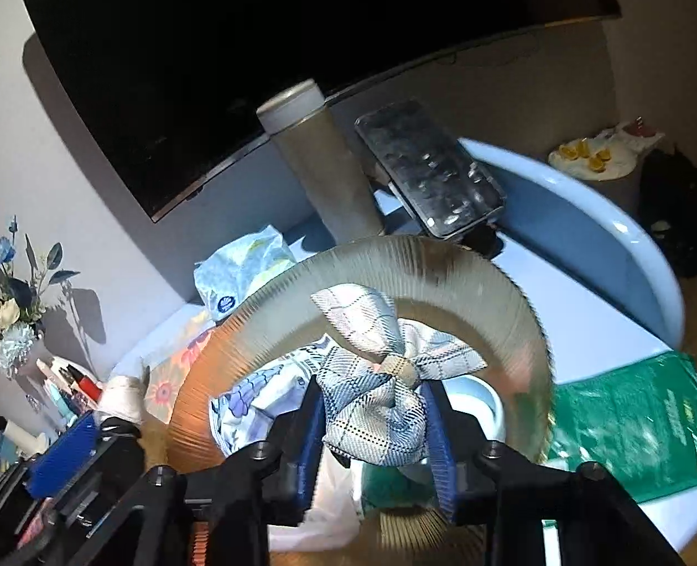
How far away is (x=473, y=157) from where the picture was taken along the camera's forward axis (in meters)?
0.290

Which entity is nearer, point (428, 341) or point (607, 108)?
point (428, 341)

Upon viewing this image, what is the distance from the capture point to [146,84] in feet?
0.944

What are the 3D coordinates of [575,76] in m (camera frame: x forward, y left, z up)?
(0.551, -0.512, 0.493)

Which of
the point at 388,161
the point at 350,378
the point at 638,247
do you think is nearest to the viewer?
the point at 350,378

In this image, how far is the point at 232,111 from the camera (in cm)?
34.2

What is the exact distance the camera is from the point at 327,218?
0.395m

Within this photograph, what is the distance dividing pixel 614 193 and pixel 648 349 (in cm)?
54.1

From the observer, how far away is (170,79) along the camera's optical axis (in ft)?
0.971

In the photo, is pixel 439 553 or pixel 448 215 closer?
pixel 439 553

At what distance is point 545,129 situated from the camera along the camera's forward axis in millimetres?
606

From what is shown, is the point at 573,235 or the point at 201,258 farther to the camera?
the point at 201,258

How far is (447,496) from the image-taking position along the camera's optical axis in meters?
0.068

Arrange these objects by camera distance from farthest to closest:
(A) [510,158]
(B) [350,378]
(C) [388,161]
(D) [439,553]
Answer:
(C) [388,161], (A) [510,158], (D) [439,553], (B) [350,378]

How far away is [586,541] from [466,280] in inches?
8.14

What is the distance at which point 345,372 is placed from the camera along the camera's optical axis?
0.375ft

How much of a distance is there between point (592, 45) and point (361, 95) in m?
0.641

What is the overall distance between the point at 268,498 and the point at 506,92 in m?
0.703

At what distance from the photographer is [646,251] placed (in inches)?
6.53

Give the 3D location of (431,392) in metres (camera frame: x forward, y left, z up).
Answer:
(0.106, -0.027, -0.036)

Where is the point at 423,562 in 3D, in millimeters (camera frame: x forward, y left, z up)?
(139, -39, -156)

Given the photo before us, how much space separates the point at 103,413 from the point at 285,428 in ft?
0.308

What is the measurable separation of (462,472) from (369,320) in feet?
0.224
